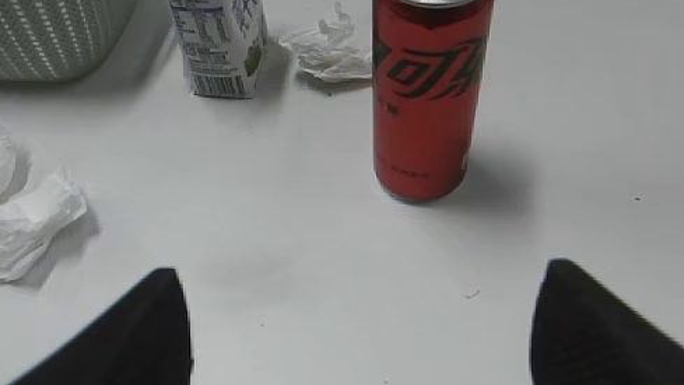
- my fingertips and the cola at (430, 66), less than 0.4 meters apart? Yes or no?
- Yes
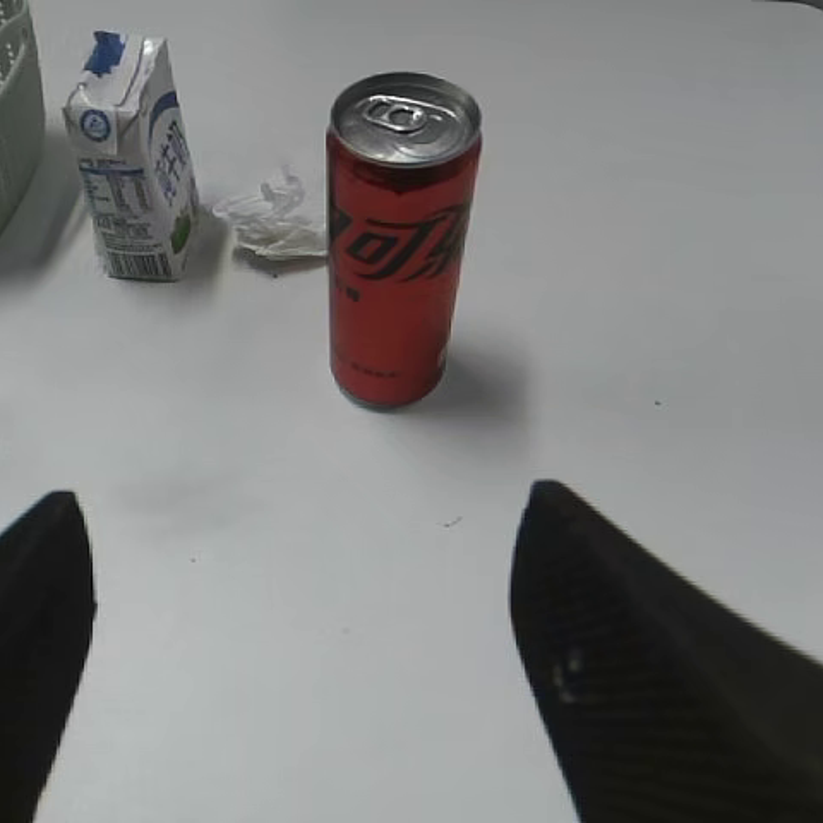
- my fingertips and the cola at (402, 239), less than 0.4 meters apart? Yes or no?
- Yes
